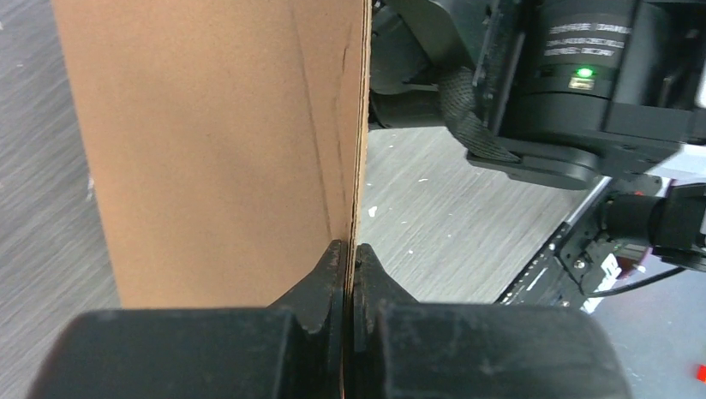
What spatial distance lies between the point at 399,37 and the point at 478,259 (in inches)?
13.40

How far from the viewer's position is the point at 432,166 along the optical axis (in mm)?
393

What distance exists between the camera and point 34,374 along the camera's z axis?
285 mm

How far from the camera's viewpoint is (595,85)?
0.461 ft

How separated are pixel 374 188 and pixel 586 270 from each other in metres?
0.320

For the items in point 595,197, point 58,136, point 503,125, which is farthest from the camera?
point 595,197

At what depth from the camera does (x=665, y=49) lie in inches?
5.41

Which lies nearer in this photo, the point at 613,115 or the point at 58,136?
the point at 613,115

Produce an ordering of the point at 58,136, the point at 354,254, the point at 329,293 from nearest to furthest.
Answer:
the point at 329,293
the point at 354,254
the point at 58,136

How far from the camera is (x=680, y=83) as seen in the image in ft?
0.442

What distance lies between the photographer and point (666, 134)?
0.125 metres

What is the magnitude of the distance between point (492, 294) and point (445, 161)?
0.567ft

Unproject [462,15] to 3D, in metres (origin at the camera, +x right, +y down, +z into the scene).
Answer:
(0.038, -0.063, 0.127)

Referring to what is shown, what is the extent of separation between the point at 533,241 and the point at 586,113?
0.350 metres

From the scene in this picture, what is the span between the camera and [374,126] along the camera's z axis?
0.715 ft

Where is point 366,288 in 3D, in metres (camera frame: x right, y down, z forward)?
(0.003, 0.022, 0.091)

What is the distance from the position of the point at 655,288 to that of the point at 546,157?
0.553m

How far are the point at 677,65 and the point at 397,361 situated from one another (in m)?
0.170

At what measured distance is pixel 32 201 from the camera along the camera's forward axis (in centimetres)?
27.5

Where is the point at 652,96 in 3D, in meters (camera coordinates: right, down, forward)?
(0.112, -0.039, 0.137)

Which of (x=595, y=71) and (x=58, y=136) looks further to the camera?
(x=58, y=136)

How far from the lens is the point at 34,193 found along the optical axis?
0.902 ft

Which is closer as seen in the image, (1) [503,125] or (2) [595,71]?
(2) [595,71]
